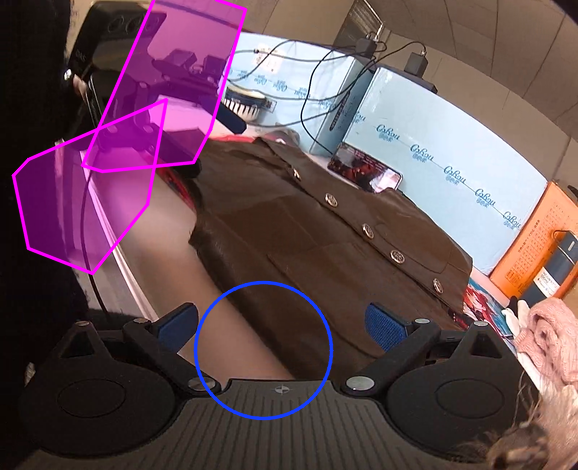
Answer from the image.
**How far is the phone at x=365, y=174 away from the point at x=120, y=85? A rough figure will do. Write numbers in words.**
Fifty centimetres.

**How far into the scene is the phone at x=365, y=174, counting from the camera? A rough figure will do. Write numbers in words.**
Fifty-five centimetres.

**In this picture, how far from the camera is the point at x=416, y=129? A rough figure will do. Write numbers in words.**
Forty-eight centimetres.

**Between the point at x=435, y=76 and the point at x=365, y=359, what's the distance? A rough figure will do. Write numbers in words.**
Four hundred thirty-two centimetres.

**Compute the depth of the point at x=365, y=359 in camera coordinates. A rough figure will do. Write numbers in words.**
Seventeen centimetres.

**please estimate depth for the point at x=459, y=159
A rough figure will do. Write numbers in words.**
Forty-five centimetres.

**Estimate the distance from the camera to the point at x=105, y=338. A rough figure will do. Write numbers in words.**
Seven centimetres.

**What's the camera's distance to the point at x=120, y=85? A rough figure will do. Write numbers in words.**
Fifteen centimetres.

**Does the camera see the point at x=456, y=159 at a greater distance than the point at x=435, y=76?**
No.

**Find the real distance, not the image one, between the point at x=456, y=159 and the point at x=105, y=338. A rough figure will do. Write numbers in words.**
Sixty-one centimetres.

